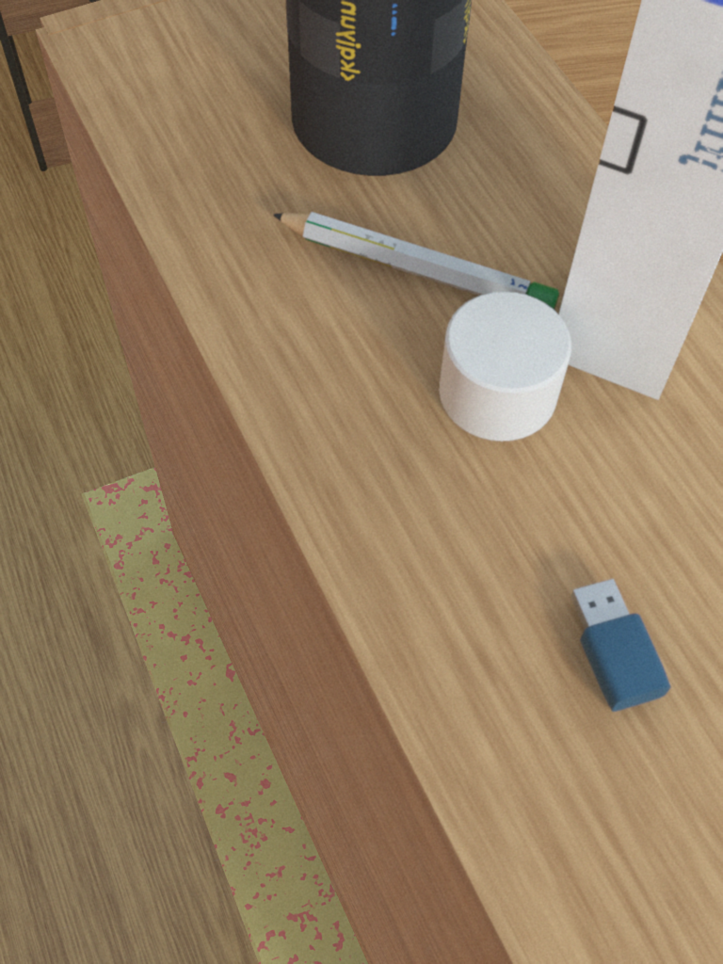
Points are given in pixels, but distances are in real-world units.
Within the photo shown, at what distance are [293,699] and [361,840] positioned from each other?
6.7 cm

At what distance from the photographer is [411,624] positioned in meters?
0.32

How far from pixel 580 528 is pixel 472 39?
21.0 cm

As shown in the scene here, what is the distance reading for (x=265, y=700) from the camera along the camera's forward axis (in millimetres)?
626

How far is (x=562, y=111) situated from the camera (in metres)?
0.42

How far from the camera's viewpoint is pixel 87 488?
1.89m

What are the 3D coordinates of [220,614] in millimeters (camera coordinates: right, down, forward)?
(-83, 78, 680)

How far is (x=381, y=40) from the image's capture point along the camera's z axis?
350mm

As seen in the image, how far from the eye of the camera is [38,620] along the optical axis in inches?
69.68

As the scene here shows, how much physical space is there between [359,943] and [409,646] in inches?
16.39

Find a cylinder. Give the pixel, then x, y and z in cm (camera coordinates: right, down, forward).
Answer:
[504, 365], at (4.0, -3.3, 32.6)

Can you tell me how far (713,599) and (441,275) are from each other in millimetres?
132

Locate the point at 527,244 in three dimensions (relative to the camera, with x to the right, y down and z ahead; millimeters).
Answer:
(56, -80, 385)

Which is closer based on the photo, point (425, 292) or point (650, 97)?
point (650, 97)

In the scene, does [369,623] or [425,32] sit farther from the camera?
[425,32]

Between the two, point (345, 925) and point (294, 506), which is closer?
point (294, 506)

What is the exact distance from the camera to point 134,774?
5.426 ft

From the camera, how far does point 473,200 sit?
394 millimetres
